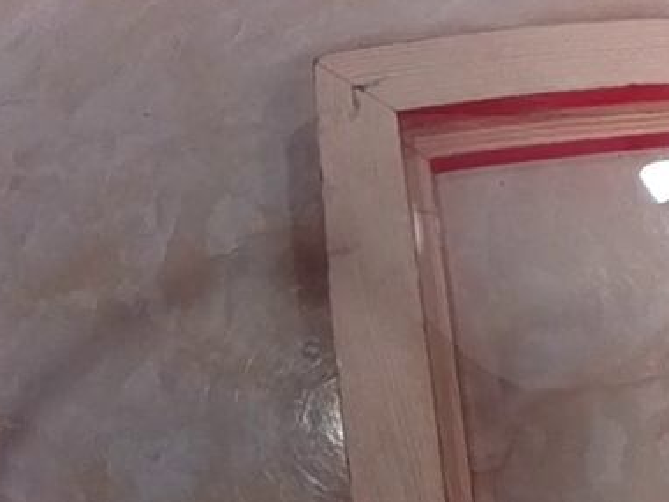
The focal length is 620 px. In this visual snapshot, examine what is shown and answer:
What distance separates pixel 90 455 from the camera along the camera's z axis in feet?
0.413

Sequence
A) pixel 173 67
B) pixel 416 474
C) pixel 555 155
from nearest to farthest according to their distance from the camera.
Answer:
pixel 416 474 → pixel 555 155 → pixel 173 67

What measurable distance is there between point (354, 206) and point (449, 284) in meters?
0.024

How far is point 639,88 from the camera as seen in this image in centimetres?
11.6

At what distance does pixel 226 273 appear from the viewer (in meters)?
0.130

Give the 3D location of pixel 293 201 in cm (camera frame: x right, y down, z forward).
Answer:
(-0.9, -1.0, 13.2)

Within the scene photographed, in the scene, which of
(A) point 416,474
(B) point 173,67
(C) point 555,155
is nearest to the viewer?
(A) point 416,474

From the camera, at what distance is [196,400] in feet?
0.407

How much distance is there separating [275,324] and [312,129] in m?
0.043

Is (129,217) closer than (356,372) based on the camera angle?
No

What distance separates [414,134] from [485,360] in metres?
0.048

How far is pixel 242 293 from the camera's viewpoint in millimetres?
128

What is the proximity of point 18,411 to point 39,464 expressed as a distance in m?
0.014

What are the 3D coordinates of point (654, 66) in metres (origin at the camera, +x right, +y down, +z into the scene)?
(0.065, -0.041, 0.115)

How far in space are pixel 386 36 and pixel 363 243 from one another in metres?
0.054

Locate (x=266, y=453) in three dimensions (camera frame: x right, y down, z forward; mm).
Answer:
(-14, 40, 118)

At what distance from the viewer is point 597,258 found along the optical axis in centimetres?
11.5

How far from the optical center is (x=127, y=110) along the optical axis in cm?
14.8

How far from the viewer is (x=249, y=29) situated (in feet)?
0.482

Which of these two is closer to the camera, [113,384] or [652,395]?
[652,395]

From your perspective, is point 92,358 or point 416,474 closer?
point 416,474

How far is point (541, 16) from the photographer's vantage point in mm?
133
